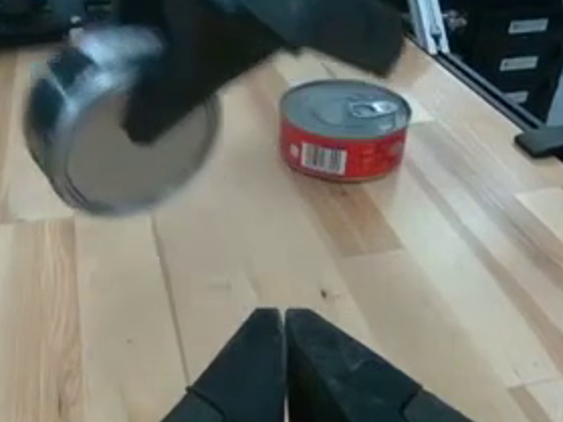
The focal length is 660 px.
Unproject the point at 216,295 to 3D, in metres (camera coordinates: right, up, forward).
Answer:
(-0.033, -0.043, 0.326)

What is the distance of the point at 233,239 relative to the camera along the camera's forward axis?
365mm

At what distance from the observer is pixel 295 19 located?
0.188m

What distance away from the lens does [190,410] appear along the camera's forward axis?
0.068 metres

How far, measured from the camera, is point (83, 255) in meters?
0.347

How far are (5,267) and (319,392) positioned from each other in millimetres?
297

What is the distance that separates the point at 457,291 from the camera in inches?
13.29

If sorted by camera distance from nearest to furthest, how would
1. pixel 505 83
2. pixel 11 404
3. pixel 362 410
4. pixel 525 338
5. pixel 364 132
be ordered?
pixel 362 410 < pixel 11 404 < pixel 525 338 < pixel 364 132 < pixel 505 83

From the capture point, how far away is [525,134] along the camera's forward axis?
0.467 metres

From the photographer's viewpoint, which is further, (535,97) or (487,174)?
(535,97)

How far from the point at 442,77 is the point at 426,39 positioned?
0.070 m

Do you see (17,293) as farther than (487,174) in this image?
No

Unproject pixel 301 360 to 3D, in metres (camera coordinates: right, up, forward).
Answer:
(0.003, -0.020, 0.087)

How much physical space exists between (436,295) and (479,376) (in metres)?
0.052

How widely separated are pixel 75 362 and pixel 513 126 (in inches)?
13.98

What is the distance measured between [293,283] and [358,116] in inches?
5.38

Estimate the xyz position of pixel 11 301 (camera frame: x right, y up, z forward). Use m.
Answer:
(-0.136, -0.045, 0.316)

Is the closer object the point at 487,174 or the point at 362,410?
the point at 362,410

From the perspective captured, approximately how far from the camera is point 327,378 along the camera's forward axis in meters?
0.079

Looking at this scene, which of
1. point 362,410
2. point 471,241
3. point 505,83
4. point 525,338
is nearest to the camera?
point 362,410

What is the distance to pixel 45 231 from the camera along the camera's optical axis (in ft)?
1.197

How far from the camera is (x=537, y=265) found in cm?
35.8

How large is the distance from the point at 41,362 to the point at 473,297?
0.210 m
